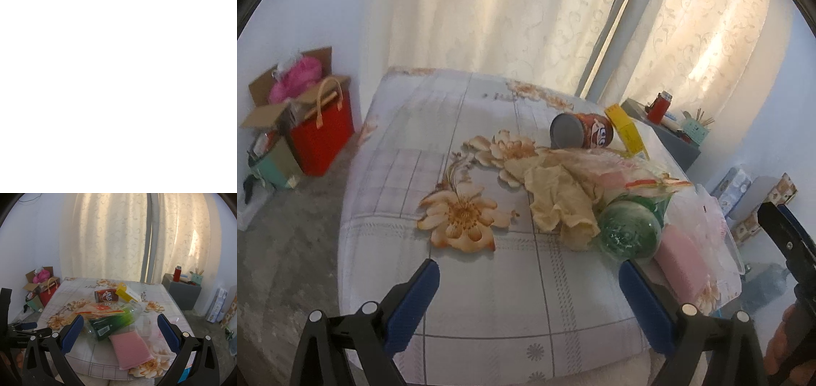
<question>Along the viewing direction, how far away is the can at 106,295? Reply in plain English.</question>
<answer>The picture puts the can at 106,295 at a depth of 33.7 centimeters.</answer>
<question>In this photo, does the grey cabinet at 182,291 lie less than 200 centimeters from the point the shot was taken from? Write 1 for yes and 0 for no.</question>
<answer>1</answer>
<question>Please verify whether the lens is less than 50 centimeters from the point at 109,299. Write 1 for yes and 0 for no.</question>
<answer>1</answer>
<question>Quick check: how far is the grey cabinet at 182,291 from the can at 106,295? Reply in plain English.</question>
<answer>A string stretched from the grey cabinet at 182,291 to the can at 106,295 would measure 99.5 centimeters.</answer>
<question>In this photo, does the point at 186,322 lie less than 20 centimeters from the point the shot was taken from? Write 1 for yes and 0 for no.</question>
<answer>0</answer>
